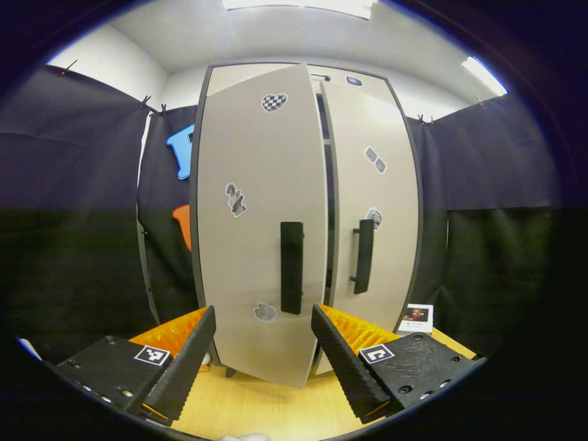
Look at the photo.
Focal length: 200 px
(1) How much distance separates the camera from pixel 158,286 (m)? Roughly is fine.
Solution: 0.83 m.
(2) Pixel 145,307 closer than pixel 372,89?
Solution: Nope.
(3) Give me the direct distance from pixel 120,260 to pixel 145,307. Report lengths in m. Roughly is fine.
Solution: 0.34 m.
(4) For pixel 187,358 and pixel 433,188, whose distance to the camera is larger?
Solution: Pixel 433,188.
(5) What is the Euclidean distance between pixel 187,358 and pixel 372,89 (m)? Roughly is fine.
Solution: 0.62 m.
(6) Depth estimate for pixel 426,255, please. Report lengths in m. Roughly is fine.
Solution: 0.83 m.
(7) Checking: how far is pixel 433,188 from pixel 158,286 (m)? Roughly is fine.
Solution: 1.60 m.
(8) Looking at this photo, what's the depth of pixel 120,260 (m)? Roughly is fine.
Solution: 0.61 m.
